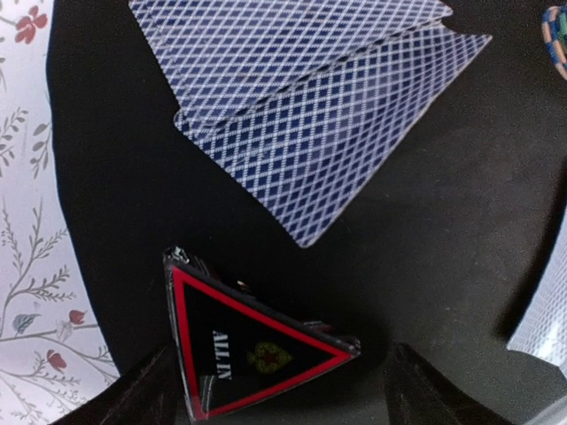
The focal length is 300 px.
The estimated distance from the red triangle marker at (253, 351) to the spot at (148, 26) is 10.7 cm.
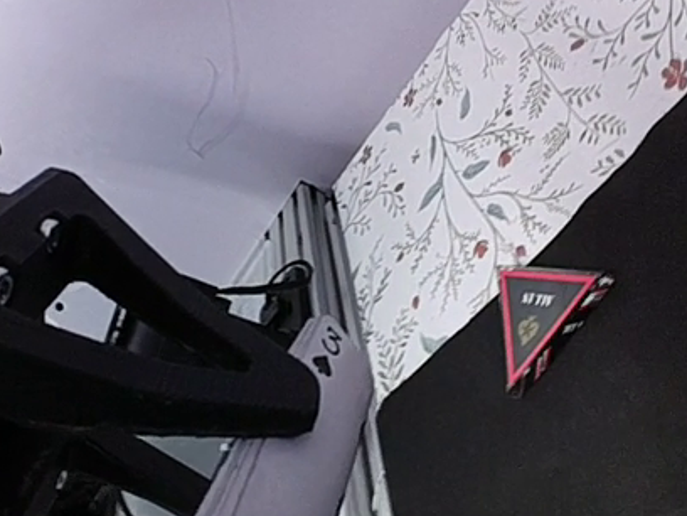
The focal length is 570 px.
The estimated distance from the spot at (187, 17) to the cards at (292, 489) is 47.1 cm.
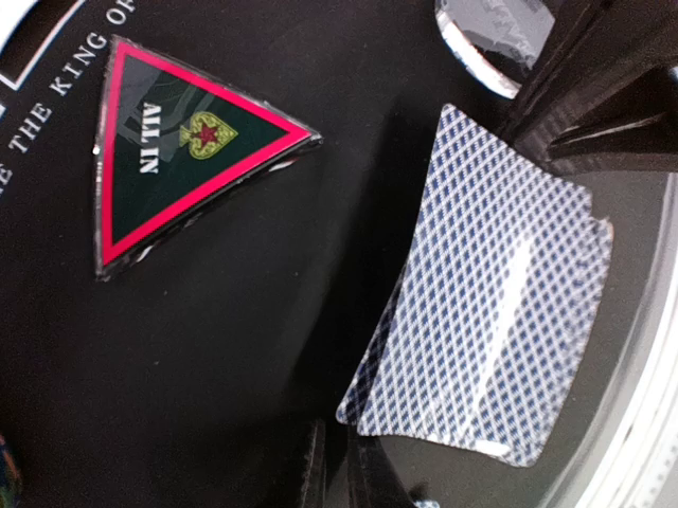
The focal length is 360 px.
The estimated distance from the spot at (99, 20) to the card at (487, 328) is 14.9 cm.
